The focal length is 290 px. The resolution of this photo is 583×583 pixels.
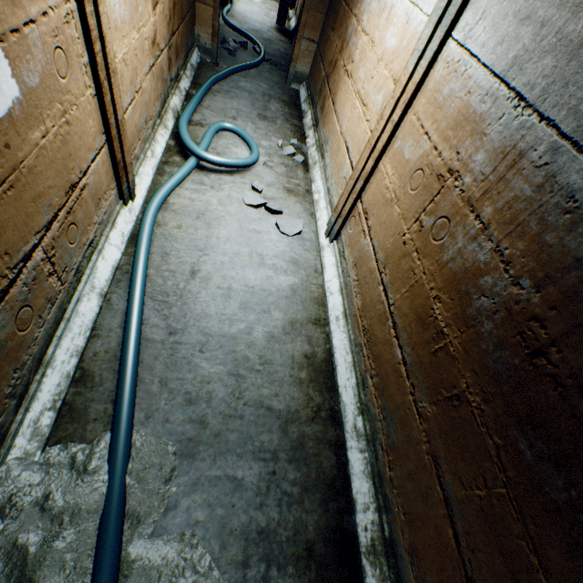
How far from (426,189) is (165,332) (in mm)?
1698

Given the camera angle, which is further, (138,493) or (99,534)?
(138,493)

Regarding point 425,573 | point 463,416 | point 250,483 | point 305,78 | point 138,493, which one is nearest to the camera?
point 463,416

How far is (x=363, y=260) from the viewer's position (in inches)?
79.1

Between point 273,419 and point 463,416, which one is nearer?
point 463,416

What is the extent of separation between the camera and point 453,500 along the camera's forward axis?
3.54 feet

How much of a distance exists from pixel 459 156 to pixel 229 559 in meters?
2.07

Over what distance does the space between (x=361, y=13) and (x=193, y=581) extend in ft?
13.7

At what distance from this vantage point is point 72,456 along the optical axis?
136cm

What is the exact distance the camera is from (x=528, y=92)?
100cm

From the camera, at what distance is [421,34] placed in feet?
5.30

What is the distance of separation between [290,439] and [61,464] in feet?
3.61

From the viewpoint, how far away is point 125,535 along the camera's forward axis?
125 cm

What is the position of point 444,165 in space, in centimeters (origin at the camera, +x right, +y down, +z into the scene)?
(71, -59, 136)

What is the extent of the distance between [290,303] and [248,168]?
1.71m

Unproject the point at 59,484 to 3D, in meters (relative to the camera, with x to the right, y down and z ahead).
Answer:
(-1.02, 0.85, 1.28)

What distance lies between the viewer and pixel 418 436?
50.8 inches

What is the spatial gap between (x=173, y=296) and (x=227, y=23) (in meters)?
6.14

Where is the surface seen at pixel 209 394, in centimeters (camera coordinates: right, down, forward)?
(-48, 60, 169)

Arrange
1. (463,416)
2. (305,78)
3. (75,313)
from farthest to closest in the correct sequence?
(305,78) > (75,313) > (463,416)

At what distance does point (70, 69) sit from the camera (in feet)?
4.31

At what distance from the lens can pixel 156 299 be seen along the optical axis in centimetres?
194

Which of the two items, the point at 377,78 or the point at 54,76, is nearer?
the point at 54,76
